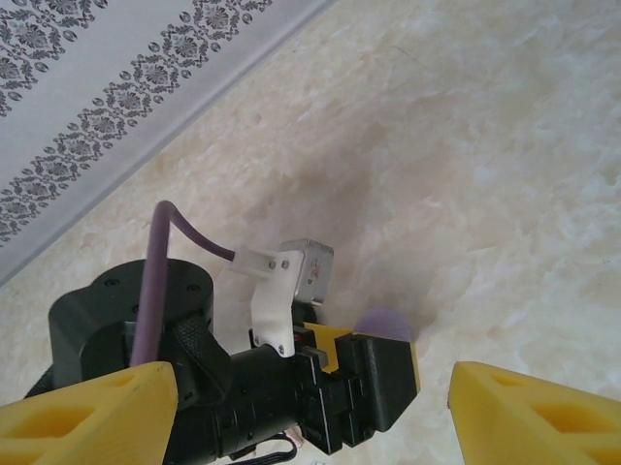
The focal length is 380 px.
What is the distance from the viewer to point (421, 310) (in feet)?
1.089

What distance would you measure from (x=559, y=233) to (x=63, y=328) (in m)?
0.331

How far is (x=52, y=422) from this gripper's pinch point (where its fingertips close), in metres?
0.054

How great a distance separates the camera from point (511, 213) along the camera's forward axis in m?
0.318

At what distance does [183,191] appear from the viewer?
0.545 metres

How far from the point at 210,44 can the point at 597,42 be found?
449 millimetres

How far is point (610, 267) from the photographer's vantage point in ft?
0.898

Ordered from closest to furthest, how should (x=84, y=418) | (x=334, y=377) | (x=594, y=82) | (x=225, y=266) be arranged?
(x=84, y=418)
(x=334, y=377)
(x=594, y=82)
(x=225, y=266)

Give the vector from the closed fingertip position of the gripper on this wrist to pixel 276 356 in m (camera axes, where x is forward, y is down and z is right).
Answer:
(0.147, 0.040, -0.022)

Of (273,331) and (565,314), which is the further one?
(565,314)

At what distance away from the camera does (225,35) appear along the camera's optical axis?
0.526 m

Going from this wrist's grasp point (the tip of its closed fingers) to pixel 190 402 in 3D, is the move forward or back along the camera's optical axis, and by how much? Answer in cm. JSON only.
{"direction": "forward", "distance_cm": 7.8}

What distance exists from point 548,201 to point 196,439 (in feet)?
1.001

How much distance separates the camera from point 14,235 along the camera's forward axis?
70.2cm

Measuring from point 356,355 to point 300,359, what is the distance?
3.5cm

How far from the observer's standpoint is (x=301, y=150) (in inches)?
17.93

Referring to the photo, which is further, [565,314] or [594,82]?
[594,82]

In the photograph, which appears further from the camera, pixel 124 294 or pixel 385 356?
pixel 385 356

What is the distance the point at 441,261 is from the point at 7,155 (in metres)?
0.633

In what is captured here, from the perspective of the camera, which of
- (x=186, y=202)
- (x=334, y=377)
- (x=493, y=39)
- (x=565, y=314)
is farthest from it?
(x=186, y=202)

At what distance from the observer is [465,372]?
8.6cm

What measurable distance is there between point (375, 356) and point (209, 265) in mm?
300

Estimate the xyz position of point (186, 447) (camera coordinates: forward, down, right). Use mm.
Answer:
(184, 103, -60)

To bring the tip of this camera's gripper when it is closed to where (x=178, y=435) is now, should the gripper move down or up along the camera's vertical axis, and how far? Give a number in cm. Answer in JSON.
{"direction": "down", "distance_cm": 6.0}

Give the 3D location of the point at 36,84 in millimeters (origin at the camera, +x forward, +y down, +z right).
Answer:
(499, -201, -363)

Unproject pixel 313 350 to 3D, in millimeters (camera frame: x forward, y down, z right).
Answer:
(239, 71, 2)

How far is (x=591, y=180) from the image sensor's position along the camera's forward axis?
29.5 centimetres
